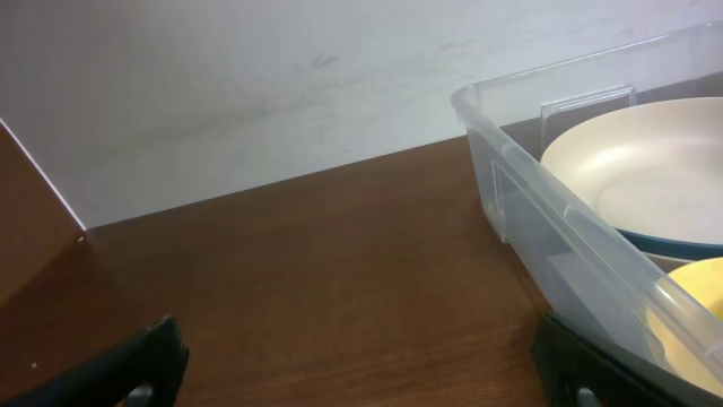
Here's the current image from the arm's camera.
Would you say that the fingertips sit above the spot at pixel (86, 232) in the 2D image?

No.

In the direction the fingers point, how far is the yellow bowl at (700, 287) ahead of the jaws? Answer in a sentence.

Ignoring sideways offset, the yellow bowl at (700, 287) is ahead of the fingertips along the gripper's axis by 9.4 cm.

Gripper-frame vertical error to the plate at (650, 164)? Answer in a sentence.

For the arm to point straight at the plate at (650, 164), its up/down shift in gripper coordinates is 4.6 cm down.

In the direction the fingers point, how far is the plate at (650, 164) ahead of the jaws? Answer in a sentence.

Ignoring sideways offset, the plate at (650, 164) is ahead of the fingertips along the gripper's axis by 25.9 cm.

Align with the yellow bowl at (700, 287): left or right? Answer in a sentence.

With respect to the fingers, the yellow bowl at (700, 287) is located on the right.

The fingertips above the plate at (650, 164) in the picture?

No.

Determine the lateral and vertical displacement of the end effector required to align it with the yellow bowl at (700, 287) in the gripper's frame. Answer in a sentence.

To center the yellow bowl at (700, 287) on the tool axis, the gripper moves 19.2 cm right and 6.0 cm down.

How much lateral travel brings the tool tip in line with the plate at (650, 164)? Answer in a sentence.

The left/right gap between the gripper fingers and the plate at (650, 164) measures 27.5 cm right.

